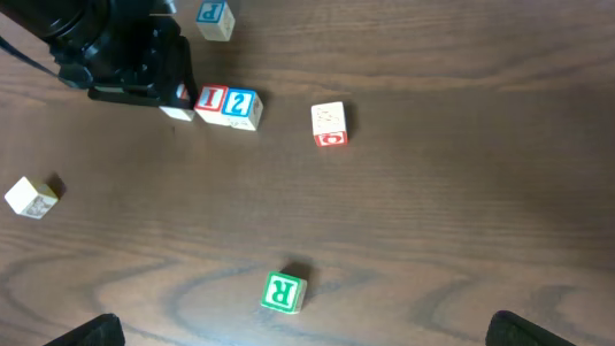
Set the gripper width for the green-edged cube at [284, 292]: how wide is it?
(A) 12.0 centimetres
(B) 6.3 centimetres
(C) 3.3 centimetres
C
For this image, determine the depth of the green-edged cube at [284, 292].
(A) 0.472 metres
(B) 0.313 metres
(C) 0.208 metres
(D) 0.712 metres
B
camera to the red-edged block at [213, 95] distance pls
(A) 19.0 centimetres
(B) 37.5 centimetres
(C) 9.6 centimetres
B
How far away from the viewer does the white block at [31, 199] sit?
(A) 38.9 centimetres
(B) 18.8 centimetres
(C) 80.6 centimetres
A
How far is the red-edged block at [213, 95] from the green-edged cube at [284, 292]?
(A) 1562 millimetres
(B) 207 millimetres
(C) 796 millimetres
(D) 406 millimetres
B
